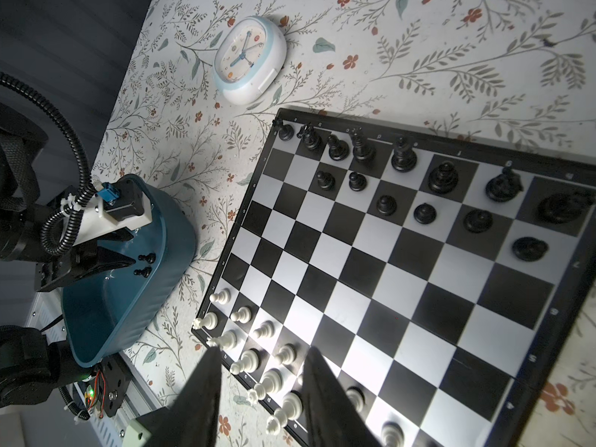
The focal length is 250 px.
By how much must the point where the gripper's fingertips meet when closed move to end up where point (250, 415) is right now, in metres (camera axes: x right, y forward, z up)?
(-0.039, 0.180, -0.149)

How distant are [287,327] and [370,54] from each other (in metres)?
0.287

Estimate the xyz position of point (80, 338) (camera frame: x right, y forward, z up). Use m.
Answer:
(-0.323, 0.333, -0.160)

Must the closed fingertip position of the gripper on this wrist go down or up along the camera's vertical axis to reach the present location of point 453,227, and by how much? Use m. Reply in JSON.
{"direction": "up", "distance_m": 0.046}

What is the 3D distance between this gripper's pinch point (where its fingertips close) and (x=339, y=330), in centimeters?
15.7

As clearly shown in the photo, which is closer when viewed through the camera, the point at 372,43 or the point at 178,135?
the point at 372,43

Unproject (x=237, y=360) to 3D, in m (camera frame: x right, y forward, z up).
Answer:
(-0.069, 0.273, -0.140)

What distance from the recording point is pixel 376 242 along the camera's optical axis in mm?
236

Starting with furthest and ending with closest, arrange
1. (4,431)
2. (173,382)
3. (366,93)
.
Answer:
(4,431)
(173,382)
(366,93)

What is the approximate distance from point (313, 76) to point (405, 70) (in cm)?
10.2

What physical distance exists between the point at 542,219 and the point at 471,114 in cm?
9.7

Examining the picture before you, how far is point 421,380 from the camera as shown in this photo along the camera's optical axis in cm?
21.0

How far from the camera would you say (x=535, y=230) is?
19.9 centimetres

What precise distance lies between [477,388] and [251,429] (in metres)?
0.215

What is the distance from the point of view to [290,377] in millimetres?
248

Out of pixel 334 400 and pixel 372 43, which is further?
pixel 372 43

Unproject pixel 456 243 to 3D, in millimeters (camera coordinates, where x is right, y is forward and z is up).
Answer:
(121, 214, -14)

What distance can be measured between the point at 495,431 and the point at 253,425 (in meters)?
0.210

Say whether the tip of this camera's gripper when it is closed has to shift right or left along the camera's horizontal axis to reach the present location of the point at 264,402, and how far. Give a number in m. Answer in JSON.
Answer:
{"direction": "left", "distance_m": 0.021}

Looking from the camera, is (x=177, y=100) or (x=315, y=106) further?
(x=177, y=100)

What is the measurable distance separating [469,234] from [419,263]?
4.0cm

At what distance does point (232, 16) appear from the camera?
1.253ft

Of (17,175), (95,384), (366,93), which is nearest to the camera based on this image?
(17,175)

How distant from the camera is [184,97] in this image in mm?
402

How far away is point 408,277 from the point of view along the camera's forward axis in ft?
0.733

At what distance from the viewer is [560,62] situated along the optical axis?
0.222m

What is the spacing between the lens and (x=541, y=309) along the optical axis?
0.192 metres
